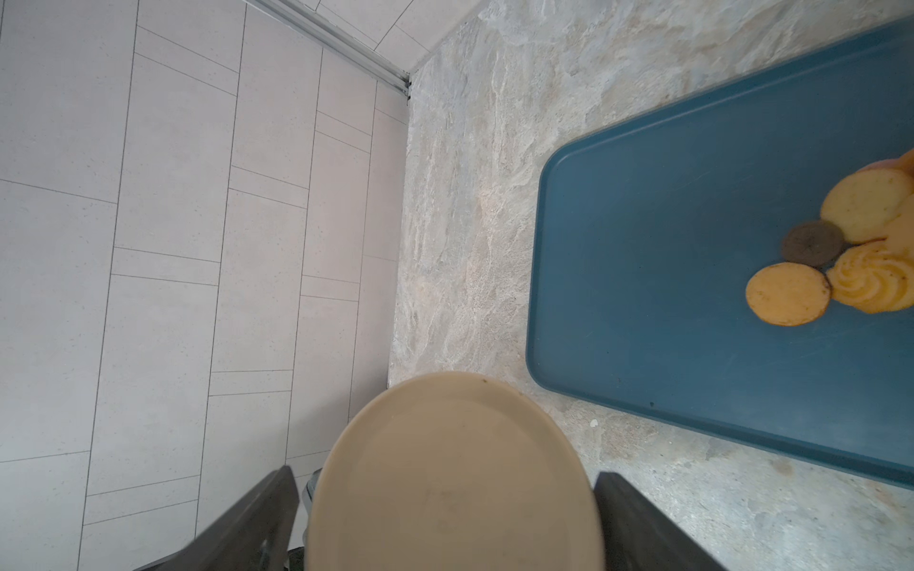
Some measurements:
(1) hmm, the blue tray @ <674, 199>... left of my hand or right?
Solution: The blue tray @ <674, 199>? right.
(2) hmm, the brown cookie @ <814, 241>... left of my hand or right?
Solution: The brown cookie @ <814, 241>? right.
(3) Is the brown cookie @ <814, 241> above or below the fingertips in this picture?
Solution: The brown cookie @ <814, 241> appears above the fingertips in the picture.
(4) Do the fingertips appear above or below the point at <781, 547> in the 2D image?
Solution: The fingertips appear above the point at <781, 547> in the 2D image.
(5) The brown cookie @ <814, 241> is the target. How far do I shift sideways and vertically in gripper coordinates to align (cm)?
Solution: Move the gripper 25.8 centimeters right and 2.5 centimeters up.
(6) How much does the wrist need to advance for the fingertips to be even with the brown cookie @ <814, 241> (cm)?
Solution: That'd be 15.8 centimeters.
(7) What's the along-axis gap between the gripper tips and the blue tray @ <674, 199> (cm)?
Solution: Around 24.6 centimeters forward.
